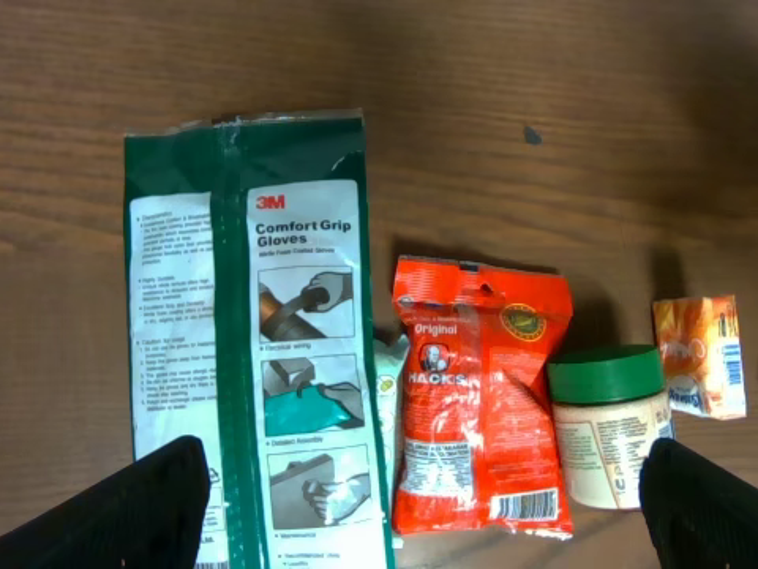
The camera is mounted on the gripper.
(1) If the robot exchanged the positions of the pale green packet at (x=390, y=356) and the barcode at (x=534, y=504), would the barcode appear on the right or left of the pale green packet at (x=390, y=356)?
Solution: Left
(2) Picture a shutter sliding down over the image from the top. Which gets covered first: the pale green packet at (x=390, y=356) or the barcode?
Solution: The pale green packet
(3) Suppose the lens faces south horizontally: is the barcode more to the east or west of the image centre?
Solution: West
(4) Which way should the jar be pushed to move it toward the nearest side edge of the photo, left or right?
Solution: Right
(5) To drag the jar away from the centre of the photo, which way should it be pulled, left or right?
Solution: Right
